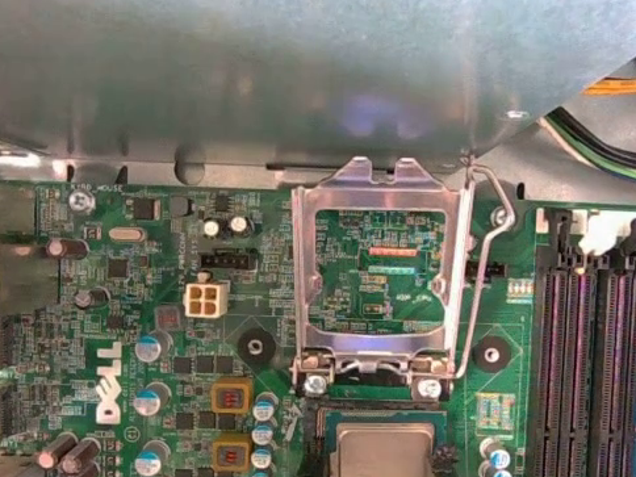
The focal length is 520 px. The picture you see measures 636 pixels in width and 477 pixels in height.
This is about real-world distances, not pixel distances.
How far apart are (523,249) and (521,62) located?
0.104m

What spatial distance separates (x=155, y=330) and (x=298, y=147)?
0.244 feet

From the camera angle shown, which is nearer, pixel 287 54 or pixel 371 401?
pixel 287 54

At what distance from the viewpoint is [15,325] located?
16.8cm

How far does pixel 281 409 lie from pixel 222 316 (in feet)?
0.115

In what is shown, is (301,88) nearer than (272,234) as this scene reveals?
Yes

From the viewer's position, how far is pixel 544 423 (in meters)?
0.158

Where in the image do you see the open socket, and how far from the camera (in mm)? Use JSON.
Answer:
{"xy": [317, 455], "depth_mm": 156}

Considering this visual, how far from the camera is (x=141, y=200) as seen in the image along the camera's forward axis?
0.167 m

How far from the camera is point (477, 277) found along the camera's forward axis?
14.9 centimetres

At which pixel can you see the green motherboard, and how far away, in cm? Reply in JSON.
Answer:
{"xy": [163, 342], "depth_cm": 16.4}

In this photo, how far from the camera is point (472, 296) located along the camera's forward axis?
0.161 meters

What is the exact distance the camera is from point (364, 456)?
0.503 ft

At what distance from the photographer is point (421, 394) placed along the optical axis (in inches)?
6.32

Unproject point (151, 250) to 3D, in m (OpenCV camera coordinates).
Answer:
(-0.052, 0.004, 0.167)

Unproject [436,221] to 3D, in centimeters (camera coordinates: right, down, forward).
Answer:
(3.8, -0.5, 16.3)

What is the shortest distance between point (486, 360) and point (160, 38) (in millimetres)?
135

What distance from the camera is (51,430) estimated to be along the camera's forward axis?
0.546 feet

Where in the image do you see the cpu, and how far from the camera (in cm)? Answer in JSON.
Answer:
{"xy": [384, 471], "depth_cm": 15.3}

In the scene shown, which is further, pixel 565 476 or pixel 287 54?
pixel 565 476
